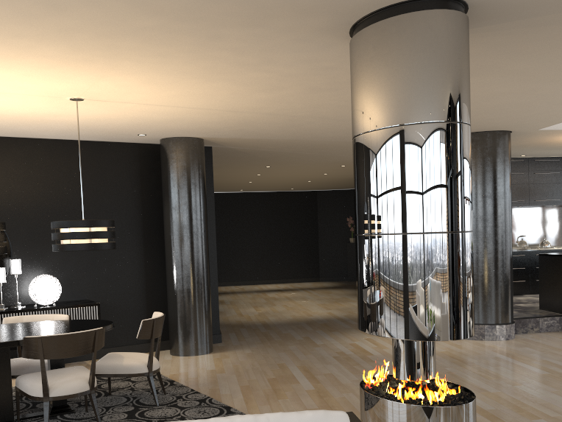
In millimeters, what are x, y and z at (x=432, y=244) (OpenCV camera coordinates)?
(824, 179, 3487)

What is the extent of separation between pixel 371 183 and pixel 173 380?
3.95 m

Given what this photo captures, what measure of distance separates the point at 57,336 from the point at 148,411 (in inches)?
44.2

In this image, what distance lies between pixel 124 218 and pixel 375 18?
5487 mm

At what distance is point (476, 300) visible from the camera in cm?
841

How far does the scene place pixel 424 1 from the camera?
3559mm

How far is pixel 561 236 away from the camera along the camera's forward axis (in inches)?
492

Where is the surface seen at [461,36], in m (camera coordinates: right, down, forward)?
(0.98, -0.94, 3.56)

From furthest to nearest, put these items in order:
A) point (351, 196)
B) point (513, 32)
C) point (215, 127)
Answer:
point (351, 196), point (215, 127), point (513, 32)

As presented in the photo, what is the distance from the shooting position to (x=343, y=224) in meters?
19.4

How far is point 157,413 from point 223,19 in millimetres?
3318

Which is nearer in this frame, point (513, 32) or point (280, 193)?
point (513, 32)

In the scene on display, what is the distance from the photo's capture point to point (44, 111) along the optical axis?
6408mm

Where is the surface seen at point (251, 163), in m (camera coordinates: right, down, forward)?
(-0.51, -0.82, 11.44)

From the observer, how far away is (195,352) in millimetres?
8135

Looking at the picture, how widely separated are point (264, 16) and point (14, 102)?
3.13m

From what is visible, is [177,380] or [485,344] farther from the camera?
[485,344]

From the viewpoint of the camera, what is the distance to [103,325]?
5.59 metres

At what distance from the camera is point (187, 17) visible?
379cm

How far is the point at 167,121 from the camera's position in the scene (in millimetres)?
7091

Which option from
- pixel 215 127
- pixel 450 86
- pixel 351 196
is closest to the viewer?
pixel 450 86

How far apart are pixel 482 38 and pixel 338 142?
15.9ft

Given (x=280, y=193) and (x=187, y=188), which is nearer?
(x=187, y=188)
